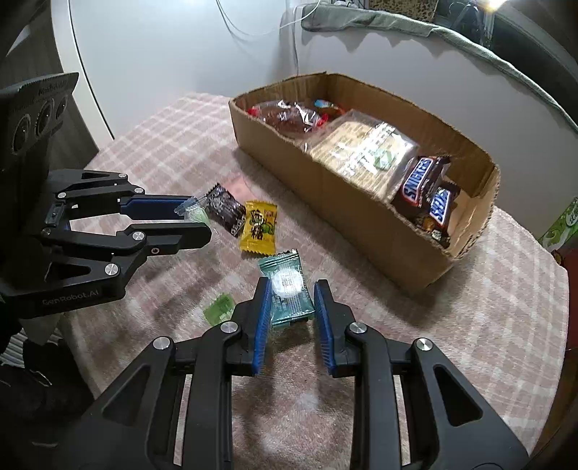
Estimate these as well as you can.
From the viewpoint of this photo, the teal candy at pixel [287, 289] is 122 mm away.
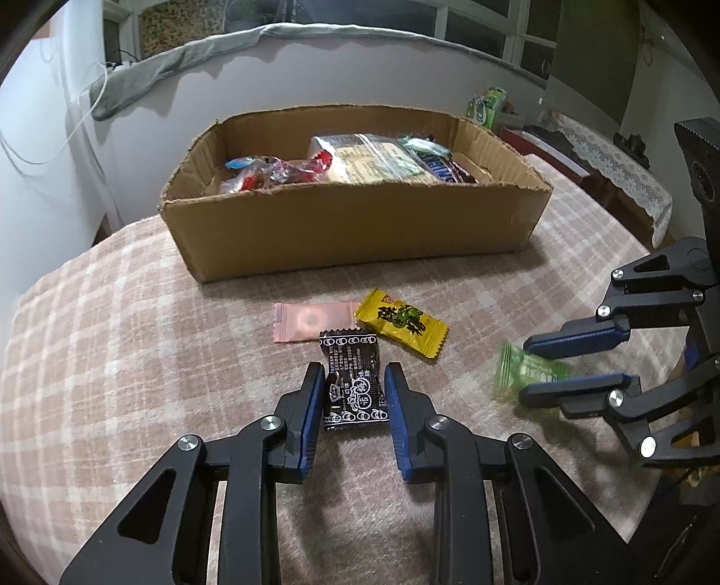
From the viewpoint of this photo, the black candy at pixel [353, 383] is 118 mm away.
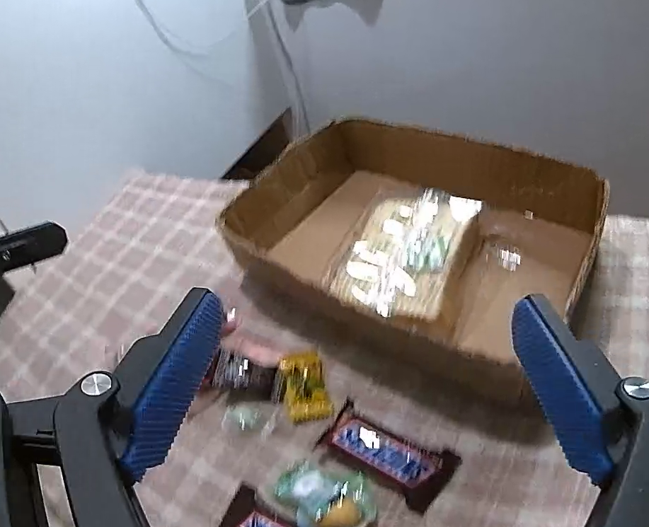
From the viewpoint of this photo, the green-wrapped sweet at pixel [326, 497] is 206 mm away.
